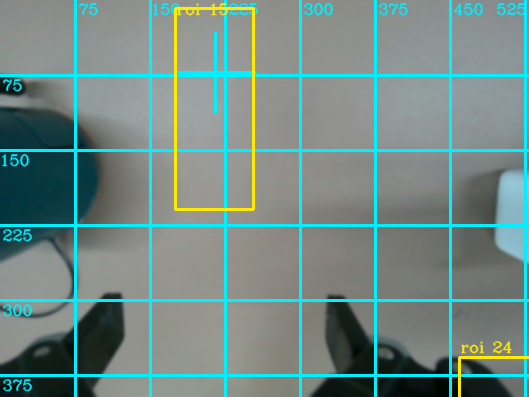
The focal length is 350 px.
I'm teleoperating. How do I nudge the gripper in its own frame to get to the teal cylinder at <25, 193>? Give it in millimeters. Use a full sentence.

Your fingertips get to the teal cylinder at <25, 193> if you move the hand 257 mm to the left, 32 mm up and 253 mm forward.

